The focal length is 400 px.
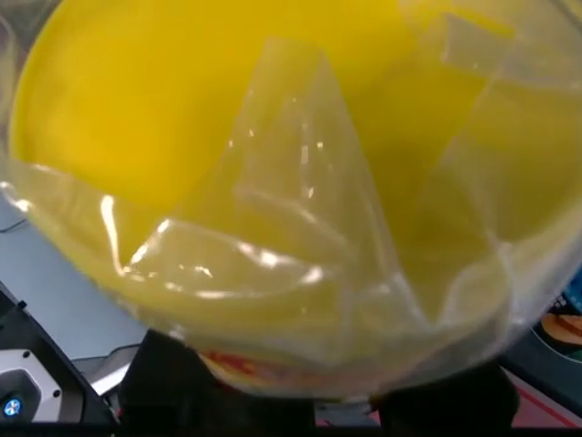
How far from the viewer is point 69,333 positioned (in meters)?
1.222

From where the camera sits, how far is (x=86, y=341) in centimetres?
120.9

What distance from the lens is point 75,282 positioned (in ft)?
4.206

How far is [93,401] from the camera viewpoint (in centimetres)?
38.8

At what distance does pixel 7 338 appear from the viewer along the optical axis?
0.420 m

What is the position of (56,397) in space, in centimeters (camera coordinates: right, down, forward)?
(-23.3, 17.8, 38.1)

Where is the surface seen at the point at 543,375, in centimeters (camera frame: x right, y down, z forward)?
(14.4, 9.0, 24.1)

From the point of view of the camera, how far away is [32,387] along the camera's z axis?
1.266ft

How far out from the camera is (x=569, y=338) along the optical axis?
8.86 inches

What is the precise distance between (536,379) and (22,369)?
1.475 feet

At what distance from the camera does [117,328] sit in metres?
1.218

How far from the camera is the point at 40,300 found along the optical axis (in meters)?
1.267

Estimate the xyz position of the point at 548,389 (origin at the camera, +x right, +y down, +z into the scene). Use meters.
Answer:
(0.146, 0.097, 0.239)
